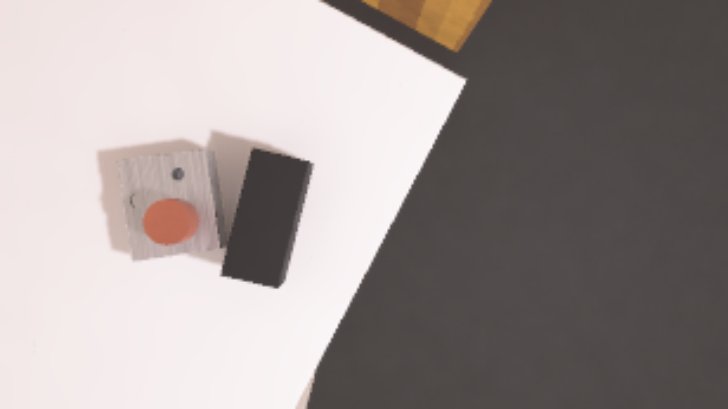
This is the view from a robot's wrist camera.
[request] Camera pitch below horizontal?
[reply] 89 degrees
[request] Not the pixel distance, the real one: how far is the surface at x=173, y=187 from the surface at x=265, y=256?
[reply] 3.7 inches
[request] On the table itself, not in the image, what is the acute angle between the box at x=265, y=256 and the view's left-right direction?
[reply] 76 degrees
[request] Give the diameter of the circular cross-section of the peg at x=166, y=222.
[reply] 1.4 inches
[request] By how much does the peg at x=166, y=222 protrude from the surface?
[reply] 0.9 inches
